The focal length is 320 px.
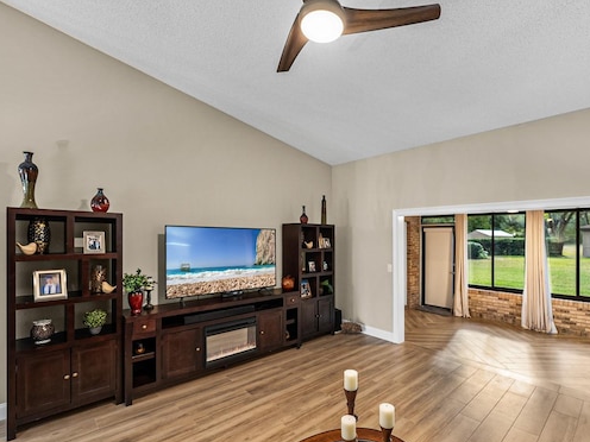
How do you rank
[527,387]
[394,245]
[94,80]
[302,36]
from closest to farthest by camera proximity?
[302,36]
[527,387]
[94,80]
[394,245]

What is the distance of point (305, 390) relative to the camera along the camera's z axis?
3.09 meters

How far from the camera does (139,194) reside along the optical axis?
371 cm

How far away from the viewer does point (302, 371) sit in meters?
3.54

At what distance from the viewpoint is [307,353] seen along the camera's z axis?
161 inches

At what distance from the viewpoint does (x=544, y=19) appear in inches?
78.5

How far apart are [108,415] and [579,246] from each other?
6.57 meters

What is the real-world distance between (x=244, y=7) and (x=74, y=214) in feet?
7.24

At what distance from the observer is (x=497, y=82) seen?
107 inches

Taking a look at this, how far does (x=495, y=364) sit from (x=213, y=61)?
458 centimetres

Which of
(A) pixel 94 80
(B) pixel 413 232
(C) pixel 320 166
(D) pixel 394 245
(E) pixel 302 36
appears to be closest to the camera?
(E) pixel 302 36

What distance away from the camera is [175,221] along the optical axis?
3.94 meters

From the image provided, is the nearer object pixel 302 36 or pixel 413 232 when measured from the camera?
pixel 302 36

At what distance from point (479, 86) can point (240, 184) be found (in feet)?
9.99

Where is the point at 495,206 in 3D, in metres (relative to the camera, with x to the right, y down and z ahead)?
(2.35, -0.17, 3.49)

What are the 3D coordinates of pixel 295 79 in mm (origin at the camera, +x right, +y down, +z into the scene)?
(30, -1424, 3315)

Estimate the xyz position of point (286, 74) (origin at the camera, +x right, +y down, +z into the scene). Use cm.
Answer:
(-6, -144, 326)

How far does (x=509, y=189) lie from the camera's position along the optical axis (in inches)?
133

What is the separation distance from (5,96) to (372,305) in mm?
4719

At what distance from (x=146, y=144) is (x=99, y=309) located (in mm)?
1806

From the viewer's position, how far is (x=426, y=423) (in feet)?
7.99

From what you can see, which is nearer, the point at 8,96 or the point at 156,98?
the point at 8,96

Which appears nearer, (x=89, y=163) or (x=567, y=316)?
(x=89, y=163)
